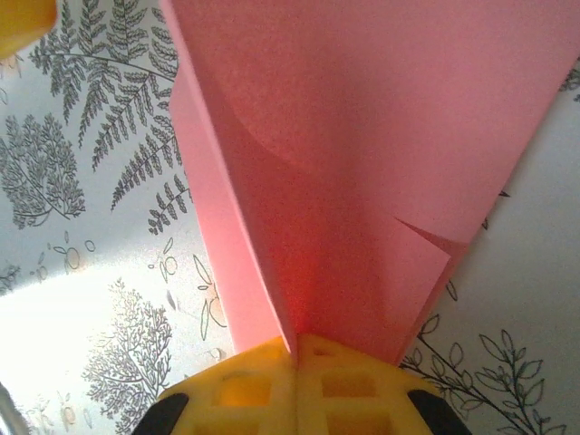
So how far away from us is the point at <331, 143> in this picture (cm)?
~8.4 centimetres
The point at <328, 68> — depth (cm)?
~8.3 centimetres
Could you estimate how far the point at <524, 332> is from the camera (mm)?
~71 millimetres
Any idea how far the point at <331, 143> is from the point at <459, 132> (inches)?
~1.1 inches
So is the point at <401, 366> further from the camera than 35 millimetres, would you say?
yes
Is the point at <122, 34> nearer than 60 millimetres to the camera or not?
no
